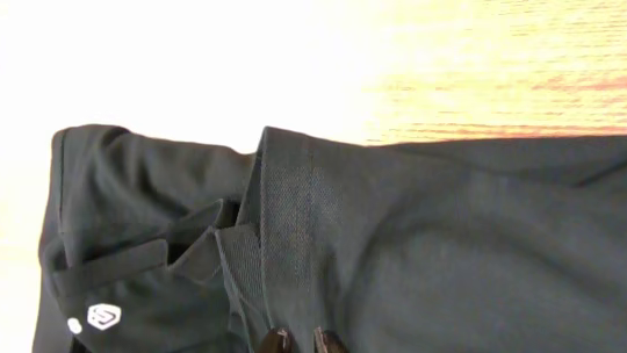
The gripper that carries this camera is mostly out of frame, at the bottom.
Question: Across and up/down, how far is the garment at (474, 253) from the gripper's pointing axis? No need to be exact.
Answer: Shift 8 cm to the right and 2 cm down.

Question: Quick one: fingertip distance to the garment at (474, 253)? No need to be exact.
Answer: My estimate: 12 cm.

